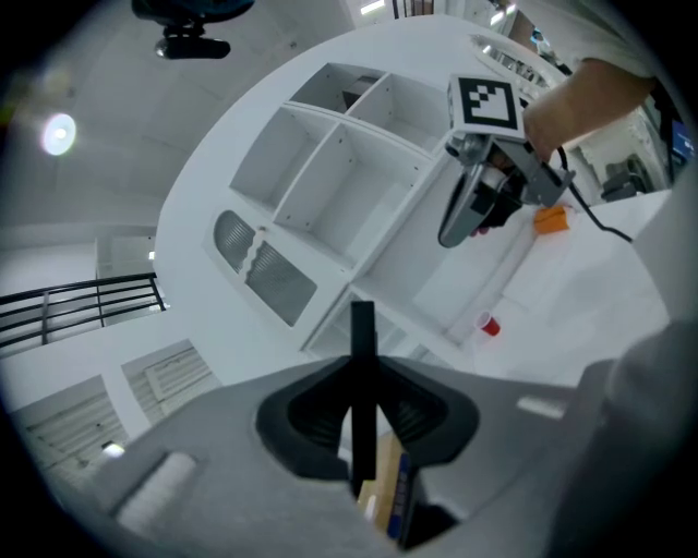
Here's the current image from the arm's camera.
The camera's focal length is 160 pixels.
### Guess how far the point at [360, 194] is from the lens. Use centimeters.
It's 64.8 centimeters away.

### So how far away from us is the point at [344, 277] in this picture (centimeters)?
Roughly 46.3 centimeters.

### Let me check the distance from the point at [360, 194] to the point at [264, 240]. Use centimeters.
Around 42.3 centimeters.

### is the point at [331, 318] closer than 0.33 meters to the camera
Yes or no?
No.

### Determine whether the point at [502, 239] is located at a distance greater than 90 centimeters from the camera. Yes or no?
No.

